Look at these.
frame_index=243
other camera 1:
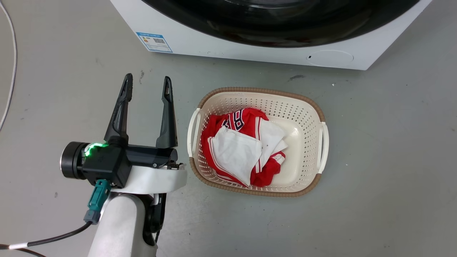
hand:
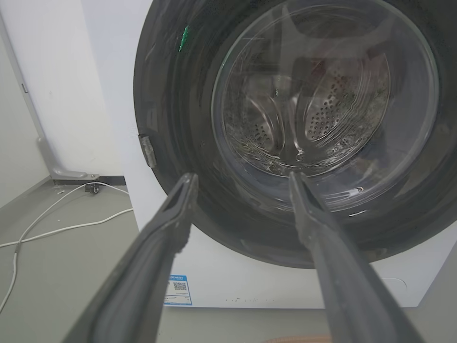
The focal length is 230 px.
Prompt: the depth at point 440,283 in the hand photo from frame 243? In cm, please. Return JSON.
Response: {"result_cm": 58.0}

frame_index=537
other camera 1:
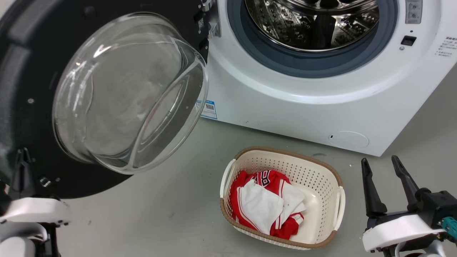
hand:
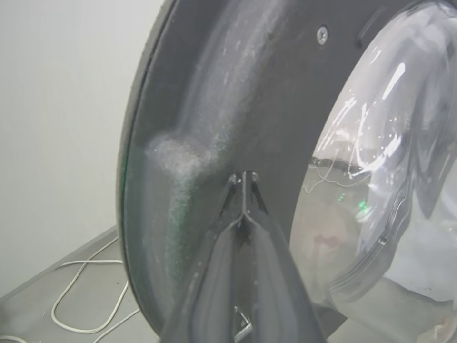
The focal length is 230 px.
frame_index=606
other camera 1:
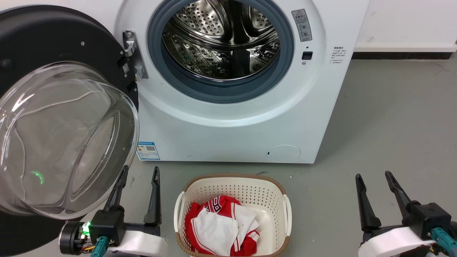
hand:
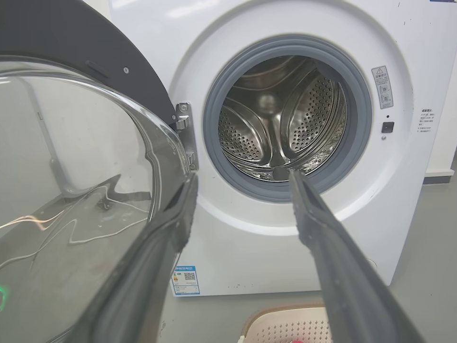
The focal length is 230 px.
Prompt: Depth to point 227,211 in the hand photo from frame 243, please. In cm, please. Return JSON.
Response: {"result_cm": 38.3}

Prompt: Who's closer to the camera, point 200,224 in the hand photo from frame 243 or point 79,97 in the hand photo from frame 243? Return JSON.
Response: {"result": "point 200,224 in the hand photo from frame 243"}

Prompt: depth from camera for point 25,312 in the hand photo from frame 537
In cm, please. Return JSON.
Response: {"result_cm": 71.9}

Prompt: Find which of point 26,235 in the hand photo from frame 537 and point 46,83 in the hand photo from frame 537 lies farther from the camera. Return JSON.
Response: {"result": "point 26,235 in the hand photo from frame 537"}

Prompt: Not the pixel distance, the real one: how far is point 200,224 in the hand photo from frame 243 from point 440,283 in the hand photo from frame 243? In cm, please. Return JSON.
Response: {"result_cm": 68.9}

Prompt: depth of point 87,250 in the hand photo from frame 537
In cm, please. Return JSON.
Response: {"result_cm": 90.0}

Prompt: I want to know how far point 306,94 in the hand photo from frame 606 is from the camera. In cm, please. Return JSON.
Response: {"result_cm": 79.9}

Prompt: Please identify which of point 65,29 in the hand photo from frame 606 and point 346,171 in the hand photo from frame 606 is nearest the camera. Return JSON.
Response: {"result": "point 65,29 in the hand photo from frame 606"}

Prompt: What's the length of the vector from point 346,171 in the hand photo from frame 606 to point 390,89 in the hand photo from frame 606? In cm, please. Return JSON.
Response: {"result_cm": 18.5}

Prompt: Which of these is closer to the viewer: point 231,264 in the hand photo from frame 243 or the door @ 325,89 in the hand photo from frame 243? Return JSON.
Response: {"result": "door @ 325,89 in the hand photo from frame 243"}

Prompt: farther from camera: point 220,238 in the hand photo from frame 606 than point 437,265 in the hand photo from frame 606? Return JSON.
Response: {"result": false}

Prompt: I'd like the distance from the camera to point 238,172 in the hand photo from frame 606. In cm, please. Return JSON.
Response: {"result_cm": 53.4}

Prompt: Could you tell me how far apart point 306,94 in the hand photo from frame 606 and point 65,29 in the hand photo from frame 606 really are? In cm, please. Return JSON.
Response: {"result_cm": 72.1}

